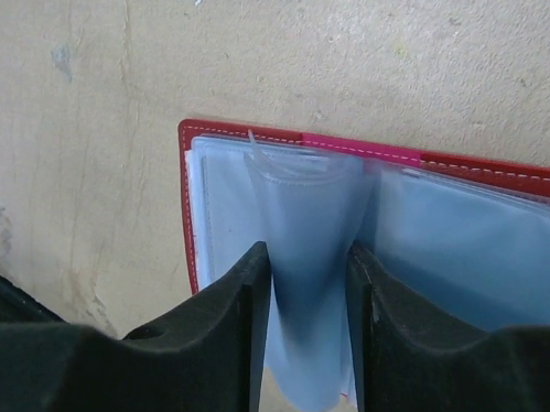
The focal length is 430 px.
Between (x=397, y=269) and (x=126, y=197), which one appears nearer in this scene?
(x=397, y=269)

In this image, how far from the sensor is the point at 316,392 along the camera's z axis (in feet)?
0.52

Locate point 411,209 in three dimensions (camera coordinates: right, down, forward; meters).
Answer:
(0.042, 0.001, 0.130)

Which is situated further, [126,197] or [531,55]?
[126,197]

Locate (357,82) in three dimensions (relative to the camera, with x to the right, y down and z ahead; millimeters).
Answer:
(26, -39, 134)

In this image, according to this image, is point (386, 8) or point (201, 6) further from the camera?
point (201, 6)

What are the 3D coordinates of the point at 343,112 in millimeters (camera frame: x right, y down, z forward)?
(22, -30, 140)

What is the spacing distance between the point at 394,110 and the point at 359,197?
0.03 m

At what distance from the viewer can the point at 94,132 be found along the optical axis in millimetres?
225

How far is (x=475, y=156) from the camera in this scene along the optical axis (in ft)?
0.39

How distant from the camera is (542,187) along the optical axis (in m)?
0.11

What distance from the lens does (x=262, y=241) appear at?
0.15m

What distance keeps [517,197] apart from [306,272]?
6.6 centimetres

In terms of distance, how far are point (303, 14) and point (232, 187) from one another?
0.07 meters

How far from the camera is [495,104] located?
0.11m

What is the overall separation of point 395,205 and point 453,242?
0.069ft

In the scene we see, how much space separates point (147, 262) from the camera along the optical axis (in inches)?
9.13

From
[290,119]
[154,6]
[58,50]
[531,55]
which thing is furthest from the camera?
[58,50]

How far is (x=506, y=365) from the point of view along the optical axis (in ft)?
0.10

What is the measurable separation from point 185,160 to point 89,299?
0.476 feet

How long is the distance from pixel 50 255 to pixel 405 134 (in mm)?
255

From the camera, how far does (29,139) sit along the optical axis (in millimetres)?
265

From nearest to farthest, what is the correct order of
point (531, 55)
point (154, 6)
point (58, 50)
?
point (531, 55) → point (154, 6) → point (58, 50)
